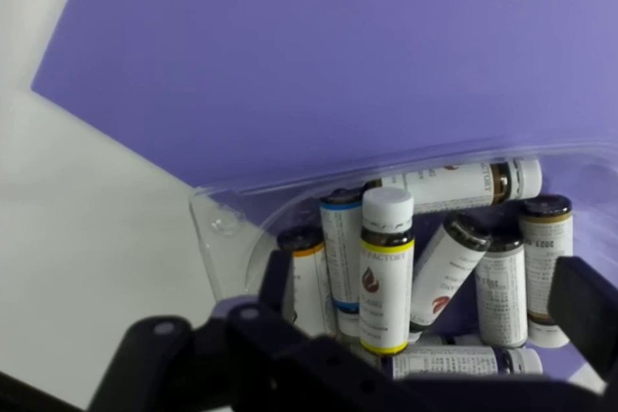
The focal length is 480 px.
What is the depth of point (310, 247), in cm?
22.9
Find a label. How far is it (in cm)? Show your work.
Location: (386, 261)
Endpoints: (359, 296), (410, 297)
Size in the image = √((410 - 359)² + (297 - 296)²) = 51 px
True size ≈ 2.2 cm
Depth = focal length × true size / size in the image = 480 × 2.2 / 51 = 20.7 cm
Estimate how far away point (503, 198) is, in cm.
22.1
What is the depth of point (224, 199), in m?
0.244
